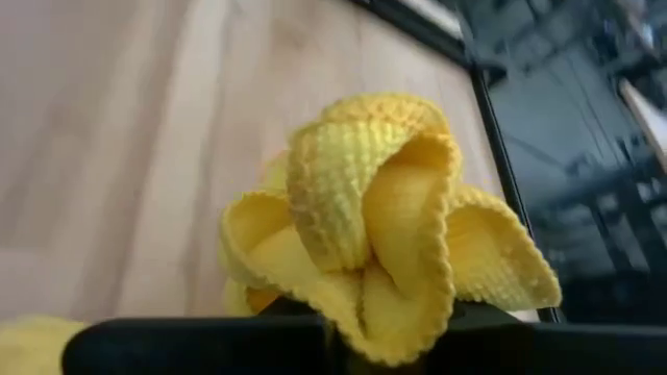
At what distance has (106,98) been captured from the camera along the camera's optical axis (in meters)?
0.278

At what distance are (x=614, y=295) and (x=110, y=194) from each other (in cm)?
270.8

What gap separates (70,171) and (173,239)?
0.284 ft

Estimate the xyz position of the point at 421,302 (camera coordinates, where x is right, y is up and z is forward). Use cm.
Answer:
(1.7, -2.3, 6.7)

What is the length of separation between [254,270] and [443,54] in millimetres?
681

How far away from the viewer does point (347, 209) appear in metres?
0.074

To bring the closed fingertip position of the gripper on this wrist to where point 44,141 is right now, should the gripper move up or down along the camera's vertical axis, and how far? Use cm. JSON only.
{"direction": "up", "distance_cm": 5.3}

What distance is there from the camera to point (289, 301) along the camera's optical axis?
6.3 cm

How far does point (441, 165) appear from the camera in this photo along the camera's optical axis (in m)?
0.076

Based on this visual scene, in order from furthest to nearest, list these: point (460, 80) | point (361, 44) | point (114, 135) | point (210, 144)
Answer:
1. point (460, 80)
2. point (361, 44)
3. point (210, 144)
4. point (114, 135)

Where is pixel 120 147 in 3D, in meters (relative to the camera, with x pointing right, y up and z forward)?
(-0.173, 0.033, 0.268)

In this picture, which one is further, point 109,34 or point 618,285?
point 618,285

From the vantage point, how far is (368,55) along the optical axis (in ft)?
1.705

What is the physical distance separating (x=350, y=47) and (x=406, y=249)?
1.593 ft

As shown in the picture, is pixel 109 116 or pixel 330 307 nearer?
pixel 330 307

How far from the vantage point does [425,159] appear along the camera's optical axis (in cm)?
7.8

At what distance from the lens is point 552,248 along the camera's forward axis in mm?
2347

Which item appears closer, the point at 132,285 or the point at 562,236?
the point at 132,285

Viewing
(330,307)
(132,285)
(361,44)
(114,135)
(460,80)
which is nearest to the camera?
(330,307)

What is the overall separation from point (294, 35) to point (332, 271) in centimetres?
42.9

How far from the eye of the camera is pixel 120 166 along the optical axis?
0.861 ft

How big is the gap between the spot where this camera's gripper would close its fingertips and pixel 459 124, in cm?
53.9

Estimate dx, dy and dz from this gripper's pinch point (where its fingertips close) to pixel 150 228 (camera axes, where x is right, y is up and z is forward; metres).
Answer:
(-0.153, -0.012, 0.147)

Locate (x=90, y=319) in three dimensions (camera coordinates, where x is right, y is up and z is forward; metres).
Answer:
(-0.158, -0.084, 0.213)

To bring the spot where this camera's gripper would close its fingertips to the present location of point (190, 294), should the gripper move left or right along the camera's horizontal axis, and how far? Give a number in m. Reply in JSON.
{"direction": "left", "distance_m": 0.120}

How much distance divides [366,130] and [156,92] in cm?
29.6

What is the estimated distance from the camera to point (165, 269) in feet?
0.817
